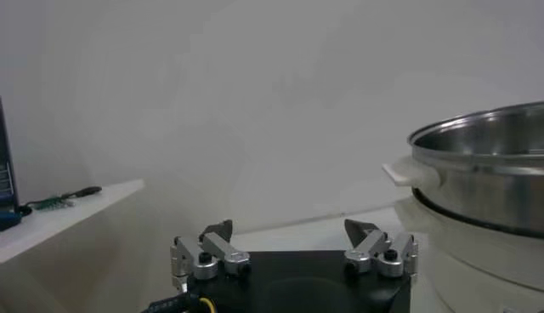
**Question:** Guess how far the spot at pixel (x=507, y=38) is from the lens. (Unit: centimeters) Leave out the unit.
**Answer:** 58.8

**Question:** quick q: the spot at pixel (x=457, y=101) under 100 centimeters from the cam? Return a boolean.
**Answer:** true

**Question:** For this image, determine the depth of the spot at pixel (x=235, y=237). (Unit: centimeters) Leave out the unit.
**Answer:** 72.9

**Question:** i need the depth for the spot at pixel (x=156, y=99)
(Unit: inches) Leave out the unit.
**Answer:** 27.8

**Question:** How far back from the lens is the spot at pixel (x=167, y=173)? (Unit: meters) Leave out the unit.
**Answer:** 0.747

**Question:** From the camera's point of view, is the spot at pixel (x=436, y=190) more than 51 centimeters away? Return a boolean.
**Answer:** false

